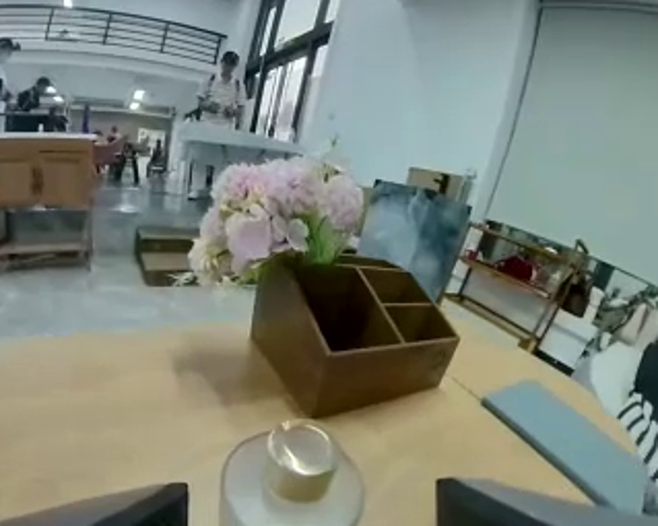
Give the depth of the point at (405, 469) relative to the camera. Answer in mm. 212 mm
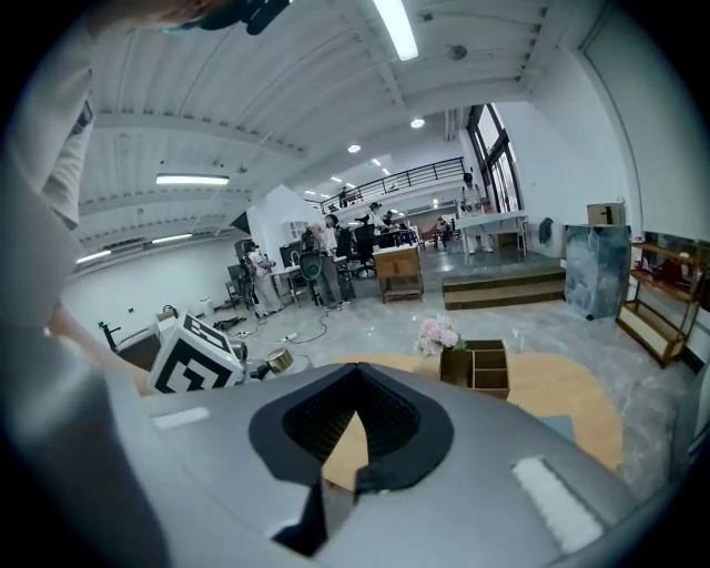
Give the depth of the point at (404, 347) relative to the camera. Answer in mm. 1332 mm
